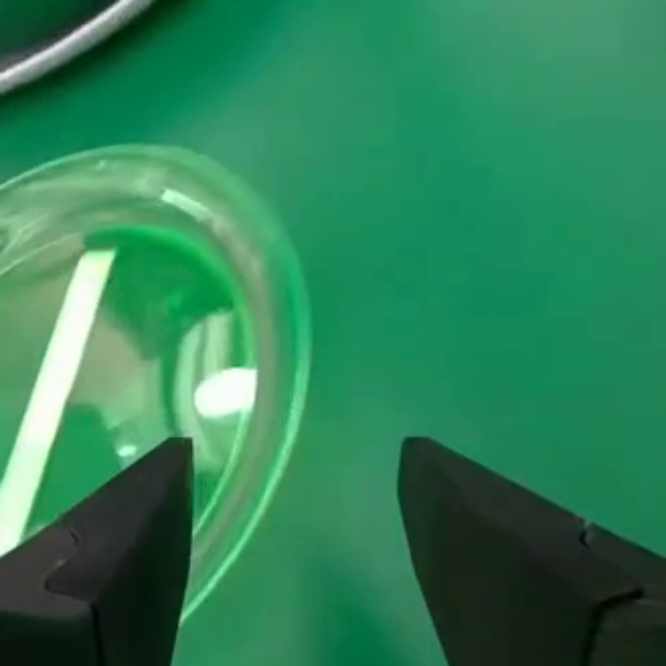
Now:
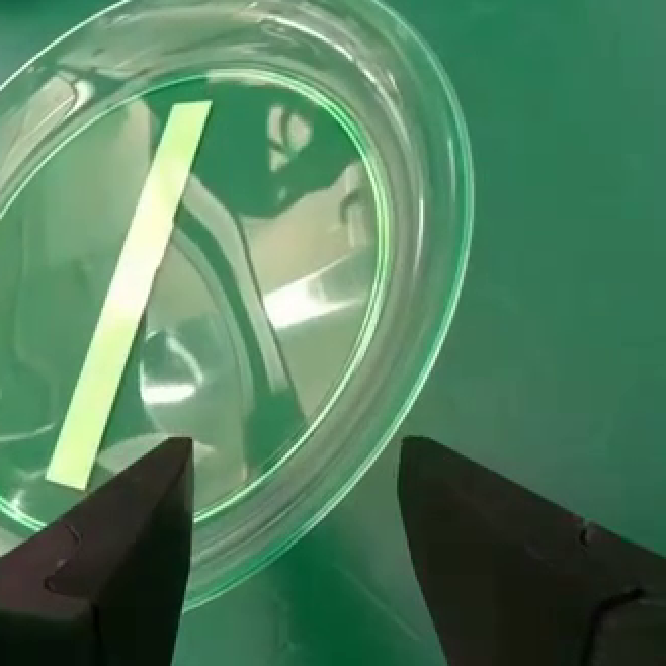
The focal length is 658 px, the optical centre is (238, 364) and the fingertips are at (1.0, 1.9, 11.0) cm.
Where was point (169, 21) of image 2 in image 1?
[67, 188]
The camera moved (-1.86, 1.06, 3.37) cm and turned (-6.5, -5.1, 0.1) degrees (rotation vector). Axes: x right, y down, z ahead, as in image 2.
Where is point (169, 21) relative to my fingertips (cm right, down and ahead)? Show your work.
Match in image 1: (67, 188)
Lens distortion: small
With the camera's turn undone = (67, 188) rotated by (6.5, 5.1, -0.1) degrees = (123, 110)
Parallax in y = 110 - 21 = 89 px
Pixels from centre = 110 - 364 = -254 px
Depth = (focal length × move down - pixels from centre × move ahead) / parallax = (658 × 1.06 - (-254) × 3.37) / 89 = (697.48 - (-855.98)) / 89 = 1553.46 / 89 = 17.5 cm
Right of the camera = (x - centre x) × depth / focal length = (169 - 238) × 17.5 / 658 = -1.8 cm
Down from the camera = (y - centre y) × depth / focal length = (21 - 364) × 17.5 / 658 = -9.1 cm
From the fingertips = (right, down, depth) - fingertips = (-1.8, -9.1, 17.5) - (1.0, 1.9, 11.0) = (-2.8, -11.0, 6.5) cm
Between the fingers? no
